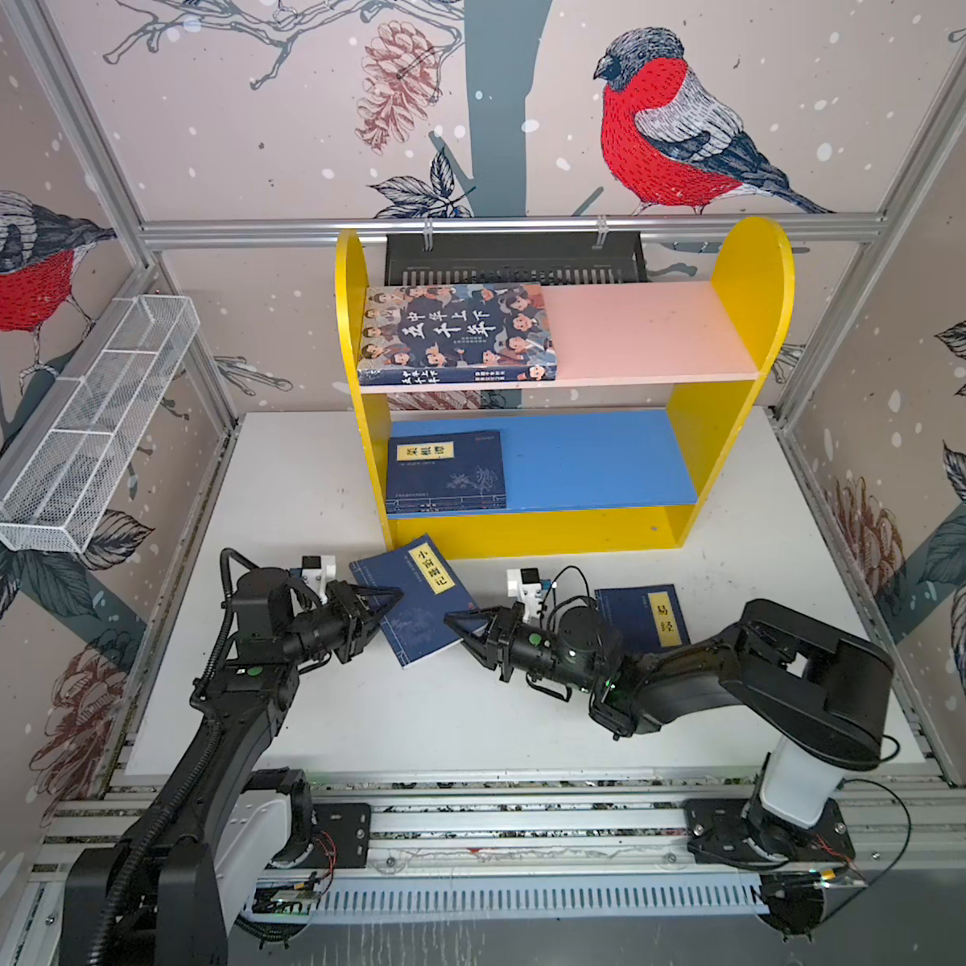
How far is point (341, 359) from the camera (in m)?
0.661
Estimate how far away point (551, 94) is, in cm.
83.3
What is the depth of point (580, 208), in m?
0.956
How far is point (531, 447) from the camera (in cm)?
98.4
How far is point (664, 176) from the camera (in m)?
0.910
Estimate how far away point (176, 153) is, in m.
0.879
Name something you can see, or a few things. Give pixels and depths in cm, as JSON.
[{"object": "colourful illustrated thick book", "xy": [414, 333], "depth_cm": 72.3}, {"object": "blue book under colourful book", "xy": [436, 472], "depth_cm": 92.8}, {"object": "horizontal aluminium frame bar", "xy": [802, 224], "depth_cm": 93.7}, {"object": "black vent panel", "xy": [452, 259], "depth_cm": 95.5}, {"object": "white wire mesh basket", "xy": [52, 501], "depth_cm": 70.6}, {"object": "aluminium base rail", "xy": [447, 852], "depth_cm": 73.5}]
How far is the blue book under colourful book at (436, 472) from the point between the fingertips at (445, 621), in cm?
24.6
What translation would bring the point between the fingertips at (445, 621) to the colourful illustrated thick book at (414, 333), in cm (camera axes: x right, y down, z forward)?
-3.5, -37.0, -5.8
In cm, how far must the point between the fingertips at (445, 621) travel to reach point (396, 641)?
7.0
